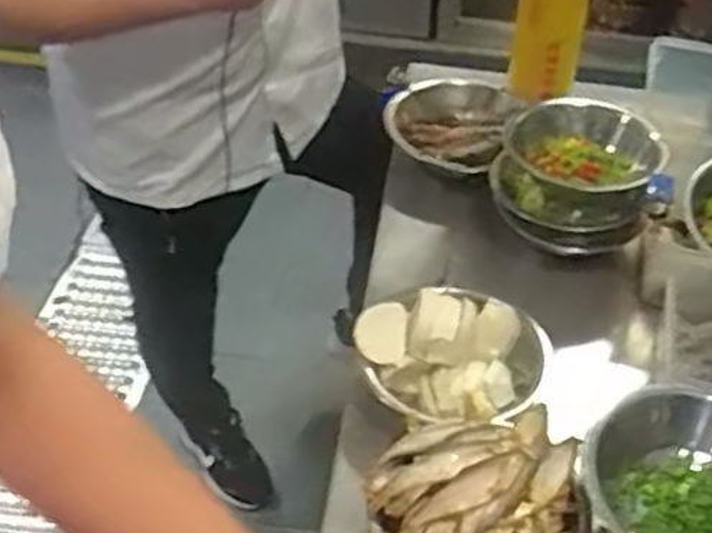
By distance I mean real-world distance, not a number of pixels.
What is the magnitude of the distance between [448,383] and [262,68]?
55.0 centimetres

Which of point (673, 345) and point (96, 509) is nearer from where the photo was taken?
point (96, 509)

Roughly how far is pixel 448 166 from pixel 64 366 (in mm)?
837

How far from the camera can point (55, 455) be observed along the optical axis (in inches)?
17.64

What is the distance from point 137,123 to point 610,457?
2.462ft

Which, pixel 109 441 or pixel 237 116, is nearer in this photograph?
pixel 109 441

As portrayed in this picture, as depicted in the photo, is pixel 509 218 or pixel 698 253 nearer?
pixel 698 253

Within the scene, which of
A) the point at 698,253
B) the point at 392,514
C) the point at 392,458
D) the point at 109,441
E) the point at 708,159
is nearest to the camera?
the point at 109,441

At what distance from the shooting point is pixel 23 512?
1075 millimetres

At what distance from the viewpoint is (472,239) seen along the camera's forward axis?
1194 millimetres

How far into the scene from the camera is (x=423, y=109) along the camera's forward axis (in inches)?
52.90

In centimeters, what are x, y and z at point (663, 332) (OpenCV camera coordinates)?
(36.4, 7.8, 103.8)

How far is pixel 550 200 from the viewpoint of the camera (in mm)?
1104

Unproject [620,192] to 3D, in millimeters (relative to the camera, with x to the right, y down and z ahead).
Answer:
(312, -87, 1052)

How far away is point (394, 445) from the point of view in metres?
0.854

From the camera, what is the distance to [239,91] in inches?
49.13

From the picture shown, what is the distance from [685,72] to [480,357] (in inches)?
28.69

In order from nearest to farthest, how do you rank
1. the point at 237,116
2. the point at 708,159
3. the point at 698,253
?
the point at 698,253 < the point at 708,159 < the point at 237,116

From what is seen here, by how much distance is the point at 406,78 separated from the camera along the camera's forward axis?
4.477ft

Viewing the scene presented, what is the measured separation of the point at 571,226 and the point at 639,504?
1.252 ft

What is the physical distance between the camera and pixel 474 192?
1.248 m

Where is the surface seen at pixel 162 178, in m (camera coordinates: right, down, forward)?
(-0.255, -0.115, 1.252)

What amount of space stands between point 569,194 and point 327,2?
47.3cm
